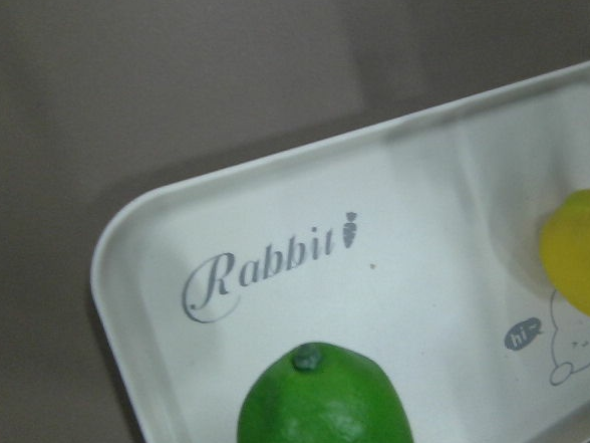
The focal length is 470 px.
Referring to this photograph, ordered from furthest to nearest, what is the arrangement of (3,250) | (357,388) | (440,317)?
(440,317) → (3,250) → (357,388)

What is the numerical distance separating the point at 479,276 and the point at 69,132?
0.688 ft

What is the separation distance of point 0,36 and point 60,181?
0.054 m

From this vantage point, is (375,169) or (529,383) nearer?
(375,169)

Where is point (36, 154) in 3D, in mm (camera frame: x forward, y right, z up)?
(174, -96, 25)

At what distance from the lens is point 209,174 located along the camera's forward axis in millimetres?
184

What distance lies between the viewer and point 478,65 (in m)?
0.243

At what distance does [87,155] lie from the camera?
180 mm

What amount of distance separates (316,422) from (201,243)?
10.3 cm

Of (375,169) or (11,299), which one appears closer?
(11,299)

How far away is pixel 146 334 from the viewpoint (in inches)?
7.51

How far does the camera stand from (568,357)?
283mm

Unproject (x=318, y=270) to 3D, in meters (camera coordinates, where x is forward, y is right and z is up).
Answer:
(0.218, 0.011, -0.023)

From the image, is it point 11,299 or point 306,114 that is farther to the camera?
point 306,114

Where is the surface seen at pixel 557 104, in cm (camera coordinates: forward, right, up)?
(26.3, 14.9, 6.6)

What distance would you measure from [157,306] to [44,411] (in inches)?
2.27

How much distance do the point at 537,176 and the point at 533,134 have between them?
0.024 m

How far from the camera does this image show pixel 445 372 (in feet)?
0.819

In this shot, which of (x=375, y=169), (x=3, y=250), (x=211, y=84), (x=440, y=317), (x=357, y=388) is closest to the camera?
(x=357, y=388)

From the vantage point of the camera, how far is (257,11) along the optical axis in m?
0.199

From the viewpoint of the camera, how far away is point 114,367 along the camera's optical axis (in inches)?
7.50

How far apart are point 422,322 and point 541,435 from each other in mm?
117

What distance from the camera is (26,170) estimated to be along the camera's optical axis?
0.569ft
